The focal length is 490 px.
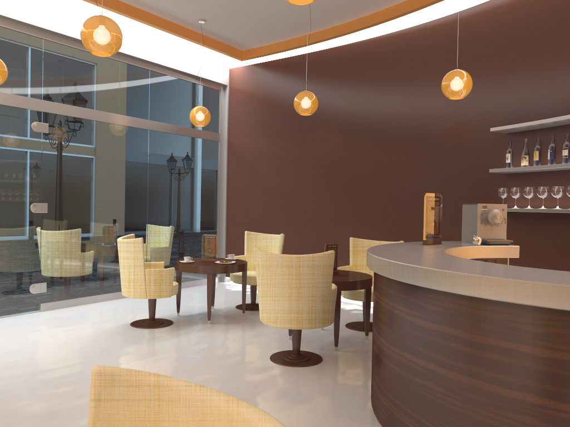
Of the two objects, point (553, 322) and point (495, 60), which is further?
point (495, 60)

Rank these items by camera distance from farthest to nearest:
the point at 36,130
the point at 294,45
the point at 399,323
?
the point at 294,45
the point at 36,130
the point at 399,323

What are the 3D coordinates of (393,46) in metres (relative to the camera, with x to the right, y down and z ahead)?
(1.49, -2.29, 6.75)

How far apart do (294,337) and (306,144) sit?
4.00m

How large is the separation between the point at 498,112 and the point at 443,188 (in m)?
1.11

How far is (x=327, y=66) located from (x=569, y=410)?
6.35m

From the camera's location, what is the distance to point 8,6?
224 inches

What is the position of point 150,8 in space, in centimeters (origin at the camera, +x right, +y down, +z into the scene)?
(-181, -275, 662)

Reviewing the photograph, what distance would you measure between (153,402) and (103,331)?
4599 mm

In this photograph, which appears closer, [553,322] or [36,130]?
[553,322]

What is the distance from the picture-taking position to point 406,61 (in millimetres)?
6606

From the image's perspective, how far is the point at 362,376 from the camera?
4.05 meters

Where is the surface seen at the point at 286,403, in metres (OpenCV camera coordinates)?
(0.01, 1.34, 3.46)

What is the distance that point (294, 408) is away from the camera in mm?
3377

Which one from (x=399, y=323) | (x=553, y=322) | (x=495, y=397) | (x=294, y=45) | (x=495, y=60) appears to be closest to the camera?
(x=553, y=322)

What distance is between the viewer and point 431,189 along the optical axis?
6.31 meters

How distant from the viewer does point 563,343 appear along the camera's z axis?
6.53ft

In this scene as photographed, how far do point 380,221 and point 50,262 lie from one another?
438 centimetres

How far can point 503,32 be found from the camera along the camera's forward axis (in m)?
5.51

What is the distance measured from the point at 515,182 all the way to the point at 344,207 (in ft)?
8.38

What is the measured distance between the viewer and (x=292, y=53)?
803 cm

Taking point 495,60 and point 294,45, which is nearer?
point 495,60

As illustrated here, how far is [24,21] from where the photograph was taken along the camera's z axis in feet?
19.1
